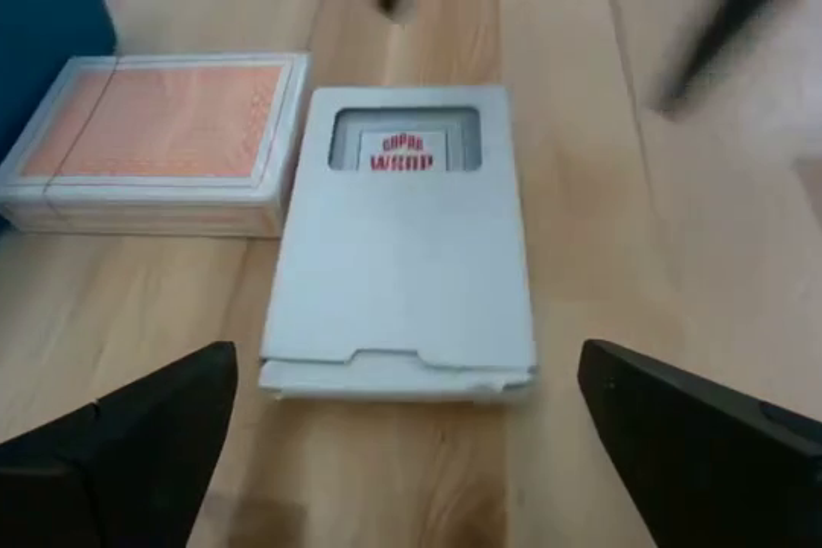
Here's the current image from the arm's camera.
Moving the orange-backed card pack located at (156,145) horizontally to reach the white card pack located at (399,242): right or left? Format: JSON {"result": "right"}
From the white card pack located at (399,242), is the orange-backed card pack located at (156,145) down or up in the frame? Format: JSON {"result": "up"}
